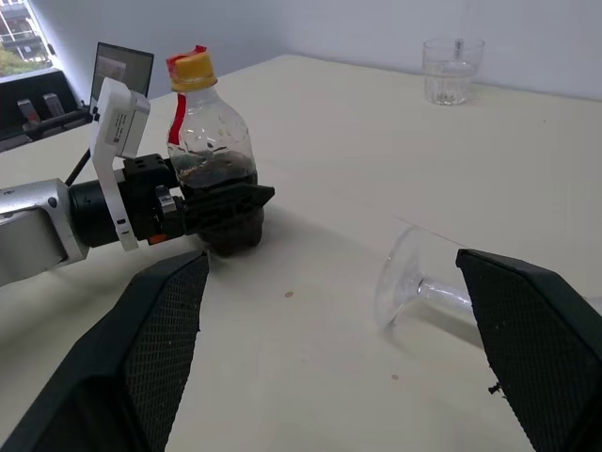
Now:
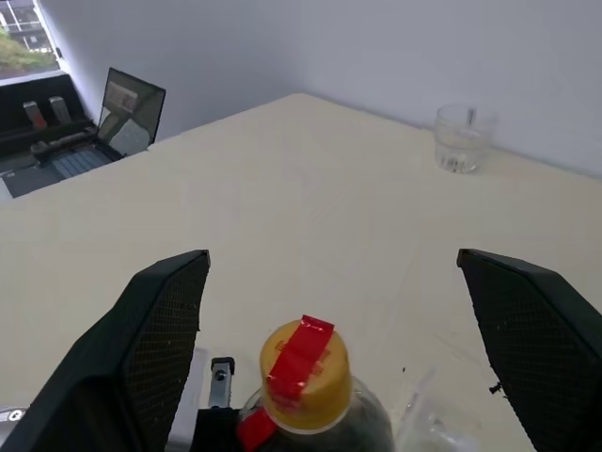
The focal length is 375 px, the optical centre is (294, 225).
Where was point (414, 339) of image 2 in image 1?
[407, 237]
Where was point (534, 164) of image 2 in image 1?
[526, 93]
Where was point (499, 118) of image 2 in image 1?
[488, 51]
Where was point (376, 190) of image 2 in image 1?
[366, 124]
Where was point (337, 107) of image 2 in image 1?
[325, 65]
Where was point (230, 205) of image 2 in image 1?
hidden
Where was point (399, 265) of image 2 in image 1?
[390, 180]
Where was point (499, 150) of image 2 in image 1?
[490, 85]
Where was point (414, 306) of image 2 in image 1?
[406, 211]
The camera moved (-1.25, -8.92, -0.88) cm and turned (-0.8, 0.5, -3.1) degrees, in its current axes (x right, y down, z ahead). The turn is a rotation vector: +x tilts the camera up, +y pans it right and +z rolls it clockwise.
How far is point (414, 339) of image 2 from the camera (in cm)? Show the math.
In image 1: (407, 237)
Lens distortion: small
With the camera's turn undone = (407, 237) rotated by (0.8, -0.5, 3.1) degrees = (403, 238)
Shift in y = 238 - 339 = -101 px
Pixels from centre = 238 - 225 = 13 px
Depth = (focal length · move down - pixels from centre · move ahead) / shift = (375 · (-8.92) - 13 · (-0.88)) / (-101) = (-3345 - (-11.44)) / (-101) = -3333.56 / (-101) = 33.0 cm
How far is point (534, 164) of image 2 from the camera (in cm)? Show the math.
In image 1: (526, 93)
Lens distortion: small
With the camera's turn undone = (526, 93) rotated by (0.8, -0.5, 3.1) degrees = (530, 100)
Shift in y = 100 - 164 = -64 px
Pixels from centre = 100 - 225 = -125 px
Depth = (focal length · move down - pixels from centre · move ahead) / shift = (375 · (-8.92) - (-125) · (-0.88)) / (-64) = (-3345 - 110) / (-64) = -3455 / (-64) = 54.0 cm
